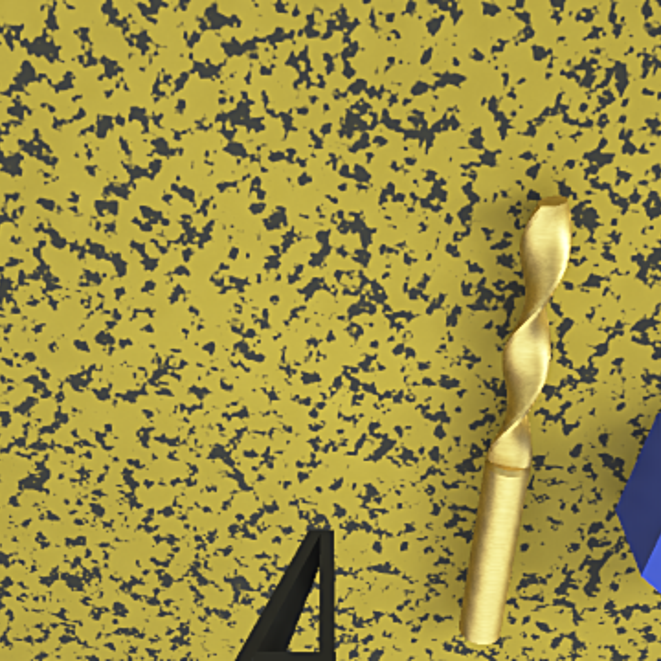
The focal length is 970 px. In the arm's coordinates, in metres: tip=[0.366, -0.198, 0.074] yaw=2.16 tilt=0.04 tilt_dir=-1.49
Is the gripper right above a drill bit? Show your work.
Drill bit: pixel (515, 430)
Going straight down, the gripper lands at: (512, 386)
Gap right in the image ≈ 0.001 m
Gap up in the image ≈ -0.008 m
Image right, in the arm's axes = (cos(yaw), sin(yaw)) = (cos(2.16), sin(2.16)) = (-0.556, 0.831)
Image up, in the arm's axes = (-sin(yaw), cos(yaw)) = (-0.831, -0.556)
Move = gap right × image right + gap up × image up = 0.001 × (-0.556, 0.831) + (-0.008) × (-0.831, -0.556) = (0.006, 0.005) m
New position = tip + move = (0.366, -0.198) + (0.006, 0.005) = (0.372, -0.193) m
Length of the move = √(0.006² + 0.005²) = 0.008 m
Lined up (within 0.02 m)? 0.008 < 0.02, so yes
